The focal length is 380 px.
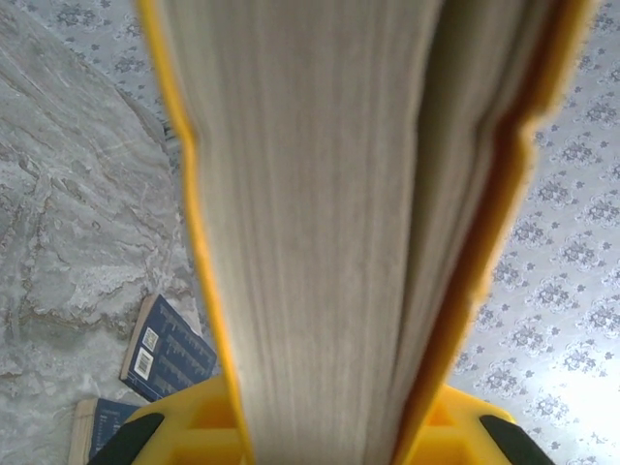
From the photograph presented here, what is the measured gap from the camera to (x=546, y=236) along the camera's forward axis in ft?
2.23

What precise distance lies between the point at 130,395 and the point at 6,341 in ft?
0.57

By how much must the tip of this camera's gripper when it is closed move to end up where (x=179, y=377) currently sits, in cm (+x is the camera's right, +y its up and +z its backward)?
(-20.2, -18.0, -47.0)

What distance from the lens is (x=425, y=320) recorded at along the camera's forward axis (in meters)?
0.05

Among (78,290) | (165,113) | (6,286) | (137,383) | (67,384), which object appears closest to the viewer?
(6,286)

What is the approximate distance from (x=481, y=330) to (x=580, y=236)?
243 millimetres

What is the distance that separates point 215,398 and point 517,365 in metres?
0.72

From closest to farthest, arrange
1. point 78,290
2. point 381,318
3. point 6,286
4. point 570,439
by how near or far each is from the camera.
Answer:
point 381,318 < point 6,286 < point 78,290 < point 570,439

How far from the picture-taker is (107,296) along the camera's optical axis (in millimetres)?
475

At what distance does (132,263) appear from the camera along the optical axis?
0.55 m

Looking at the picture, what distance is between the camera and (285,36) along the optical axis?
1.66 inches

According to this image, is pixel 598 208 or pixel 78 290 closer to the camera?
pixel 78 290

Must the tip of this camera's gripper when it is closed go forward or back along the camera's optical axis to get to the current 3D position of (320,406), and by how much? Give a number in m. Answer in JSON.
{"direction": "back", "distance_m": 0.040}

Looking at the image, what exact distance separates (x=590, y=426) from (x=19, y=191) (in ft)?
2.88

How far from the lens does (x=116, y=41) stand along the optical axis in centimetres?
58.3

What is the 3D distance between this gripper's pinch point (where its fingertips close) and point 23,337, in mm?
382

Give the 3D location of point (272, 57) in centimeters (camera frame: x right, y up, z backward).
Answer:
(-0.5, 2.0, -4.3)

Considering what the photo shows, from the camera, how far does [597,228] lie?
66.7cm

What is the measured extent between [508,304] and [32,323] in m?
0.69

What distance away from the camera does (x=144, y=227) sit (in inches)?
23.77

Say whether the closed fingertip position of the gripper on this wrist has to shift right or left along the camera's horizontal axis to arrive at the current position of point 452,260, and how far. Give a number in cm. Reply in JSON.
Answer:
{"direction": "right", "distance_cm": 1.7}

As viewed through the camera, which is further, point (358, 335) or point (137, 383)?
point (137, 383)

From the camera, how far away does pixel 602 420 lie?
62.1 cm

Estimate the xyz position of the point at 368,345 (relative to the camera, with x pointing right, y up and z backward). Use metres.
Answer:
(0.007, -0.015, -0.051)

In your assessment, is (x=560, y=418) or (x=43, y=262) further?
(x=560, y=418)

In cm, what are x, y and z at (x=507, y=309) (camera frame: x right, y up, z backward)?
(34.3, -13.6, -67.3)

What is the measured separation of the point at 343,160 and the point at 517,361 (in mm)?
742
